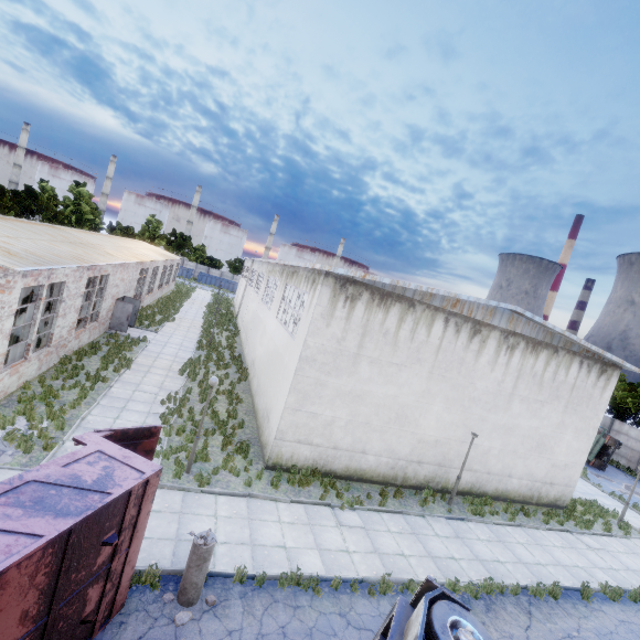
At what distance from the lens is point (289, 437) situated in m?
13.7

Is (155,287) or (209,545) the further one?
(155,287)

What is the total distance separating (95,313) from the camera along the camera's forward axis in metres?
21.9

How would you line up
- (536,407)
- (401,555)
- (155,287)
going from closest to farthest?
(401,555) → (536,407) → (155,287)

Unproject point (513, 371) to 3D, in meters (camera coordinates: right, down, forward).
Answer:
(8.83, 2.35, 16.01)

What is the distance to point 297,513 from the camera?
11727 millimetres

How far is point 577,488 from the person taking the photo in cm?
2231

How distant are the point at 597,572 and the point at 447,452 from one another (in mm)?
6664

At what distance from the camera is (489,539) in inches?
538

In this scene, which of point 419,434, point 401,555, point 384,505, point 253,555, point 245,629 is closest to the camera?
point 245,629

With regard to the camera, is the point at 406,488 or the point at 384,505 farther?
the point at 406,488

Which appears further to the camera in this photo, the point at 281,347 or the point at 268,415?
the point at 281,347

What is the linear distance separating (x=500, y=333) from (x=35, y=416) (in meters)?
18.3

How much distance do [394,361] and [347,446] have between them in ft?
13.1

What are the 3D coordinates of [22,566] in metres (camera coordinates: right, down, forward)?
(-3.75, 3.11, 4.50)

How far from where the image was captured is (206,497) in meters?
11.2

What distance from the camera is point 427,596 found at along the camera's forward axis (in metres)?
6.08

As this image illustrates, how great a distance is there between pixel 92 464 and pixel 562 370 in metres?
18.8

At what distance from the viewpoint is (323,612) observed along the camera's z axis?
27.8 feet

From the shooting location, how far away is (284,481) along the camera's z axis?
13.3 m

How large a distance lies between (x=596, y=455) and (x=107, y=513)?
1343 inches

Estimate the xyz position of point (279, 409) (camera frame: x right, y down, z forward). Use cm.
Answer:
(-157, 354, 1388)

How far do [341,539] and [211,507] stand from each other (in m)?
4.19
